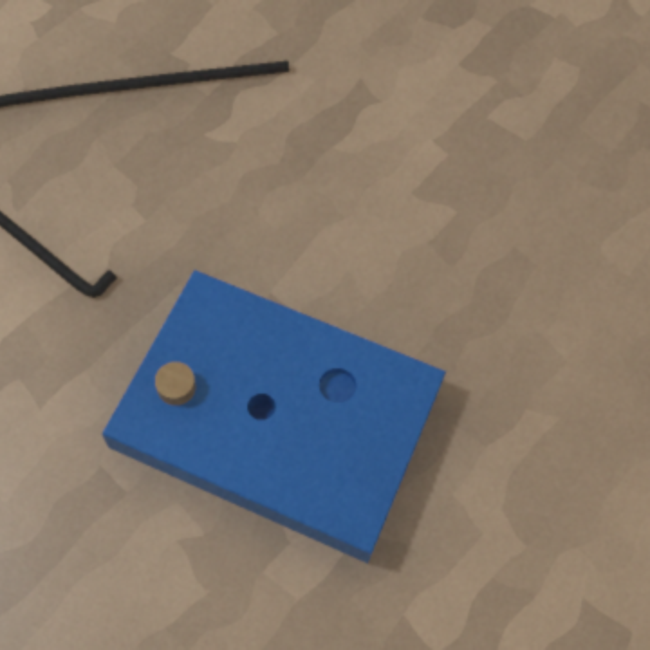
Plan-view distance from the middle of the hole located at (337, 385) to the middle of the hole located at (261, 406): 2.6 centimetres
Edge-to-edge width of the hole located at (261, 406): 0.9 centimetres
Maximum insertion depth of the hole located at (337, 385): 0.4 centimetres
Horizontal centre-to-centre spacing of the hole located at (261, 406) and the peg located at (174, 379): 2.9 centimetres
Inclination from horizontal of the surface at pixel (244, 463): 0 deg
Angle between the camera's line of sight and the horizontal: 64 deg
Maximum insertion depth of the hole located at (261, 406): 0.9 centimetres
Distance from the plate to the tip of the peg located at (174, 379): 0.7 centimetres
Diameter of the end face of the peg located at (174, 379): 1.3 centimetres
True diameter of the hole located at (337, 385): 1.2 centimetres
